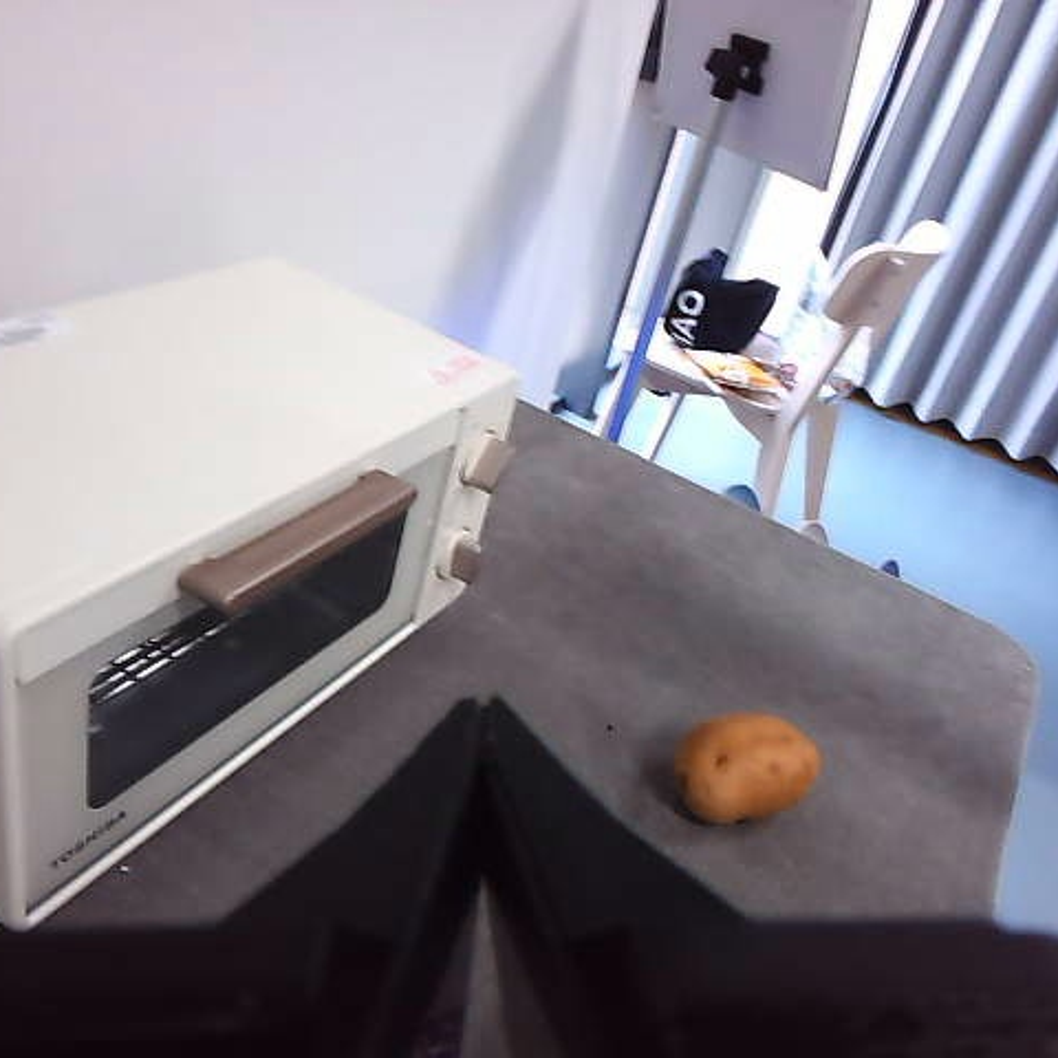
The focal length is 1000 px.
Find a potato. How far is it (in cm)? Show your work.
Location: (743, 765)
Edge pixels: (679, 781), (816, 749)
Apparent span = sqrt((816 - 679)**2 + (781 - 749)**2) = 141 px
Real span ~ 8.7 cm
Distance = focal length * real span / apparent span = 1000 * 8.7 / 141 = 61.7 cm
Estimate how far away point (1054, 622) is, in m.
2.434
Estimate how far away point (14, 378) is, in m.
0.481
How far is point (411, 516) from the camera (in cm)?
59.1
